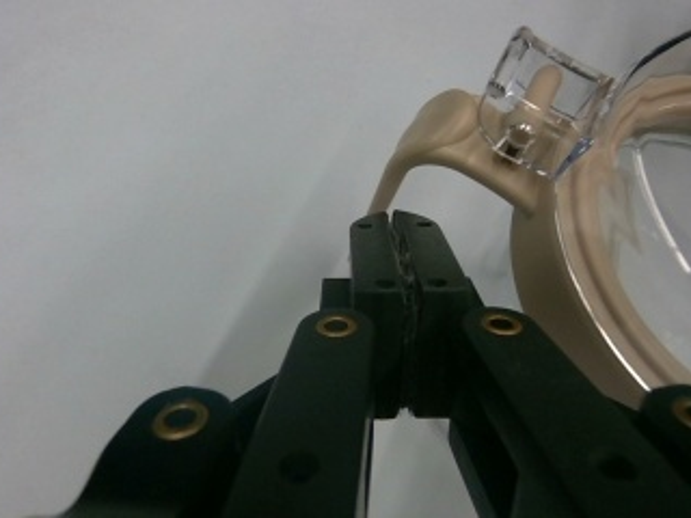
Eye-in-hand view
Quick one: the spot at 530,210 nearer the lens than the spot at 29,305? yes
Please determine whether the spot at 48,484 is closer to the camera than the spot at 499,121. no
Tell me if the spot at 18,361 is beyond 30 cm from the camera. no
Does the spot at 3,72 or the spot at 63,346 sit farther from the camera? the spot at 3,72
